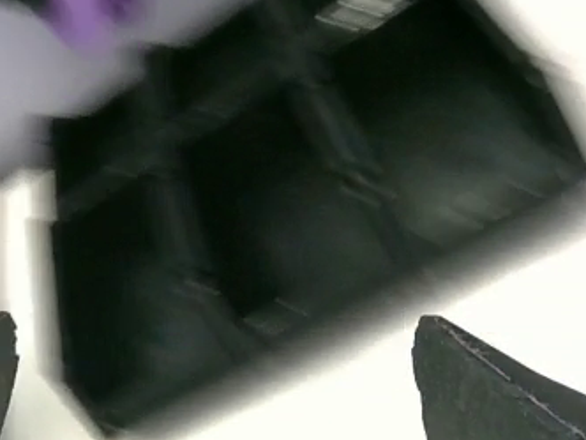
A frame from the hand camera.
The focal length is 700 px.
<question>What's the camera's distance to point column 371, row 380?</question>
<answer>Roughly 43.2 cm from the viewpoint.</answer>
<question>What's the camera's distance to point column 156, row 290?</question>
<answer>Roughly 54.6 cm from the viewpoint.</answer>
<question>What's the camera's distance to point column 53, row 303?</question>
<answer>Roughly 49.2 cm from the viewpoint.</answer>
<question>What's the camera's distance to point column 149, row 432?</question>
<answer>Roughly 48.8 cm from the viewpoint.</answer>
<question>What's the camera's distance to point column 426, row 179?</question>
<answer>Roughly 48.1 cm from the viewpoint.</answer>
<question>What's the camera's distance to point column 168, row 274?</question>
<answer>Roughly 54.7 cm from the viewpoint.</answer>
